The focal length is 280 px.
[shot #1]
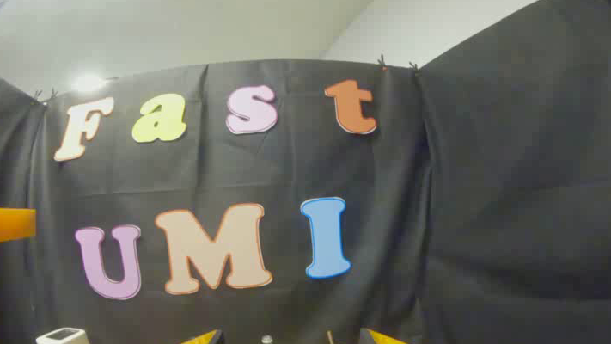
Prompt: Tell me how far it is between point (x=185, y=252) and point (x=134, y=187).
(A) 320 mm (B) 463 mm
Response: (A)

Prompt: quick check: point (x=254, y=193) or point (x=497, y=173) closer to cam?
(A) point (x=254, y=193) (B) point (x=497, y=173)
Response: (B)

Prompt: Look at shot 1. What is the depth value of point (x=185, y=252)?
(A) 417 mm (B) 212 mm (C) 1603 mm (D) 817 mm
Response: (D)

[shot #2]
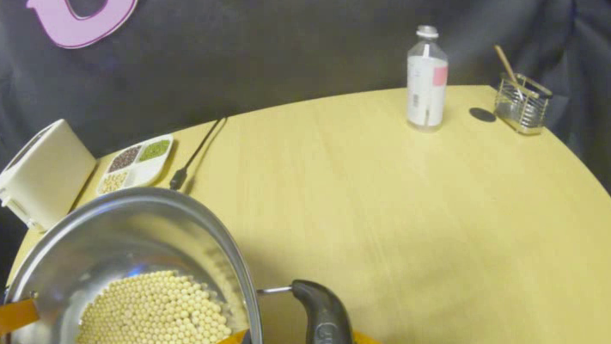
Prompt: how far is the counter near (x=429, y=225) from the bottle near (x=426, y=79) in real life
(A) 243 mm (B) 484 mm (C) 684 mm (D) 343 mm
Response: (A)

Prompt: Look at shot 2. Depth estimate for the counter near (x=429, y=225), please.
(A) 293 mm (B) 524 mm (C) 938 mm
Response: (A)

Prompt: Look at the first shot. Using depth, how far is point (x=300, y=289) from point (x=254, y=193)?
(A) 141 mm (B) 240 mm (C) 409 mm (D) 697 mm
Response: (C)

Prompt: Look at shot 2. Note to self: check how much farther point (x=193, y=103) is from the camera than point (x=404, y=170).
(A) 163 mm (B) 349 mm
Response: (A)

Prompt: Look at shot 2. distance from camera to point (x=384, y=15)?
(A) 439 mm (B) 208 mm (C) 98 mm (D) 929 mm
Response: (A)

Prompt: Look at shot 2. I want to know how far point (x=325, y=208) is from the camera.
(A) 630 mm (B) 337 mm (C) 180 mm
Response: (B)

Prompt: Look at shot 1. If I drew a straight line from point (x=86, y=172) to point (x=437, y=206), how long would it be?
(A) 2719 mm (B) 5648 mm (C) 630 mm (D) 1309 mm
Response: (D)

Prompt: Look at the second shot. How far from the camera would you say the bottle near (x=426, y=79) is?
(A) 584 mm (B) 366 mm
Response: (B)

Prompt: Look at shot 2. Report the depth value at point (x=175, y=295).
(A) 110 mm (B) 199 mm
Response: (B)

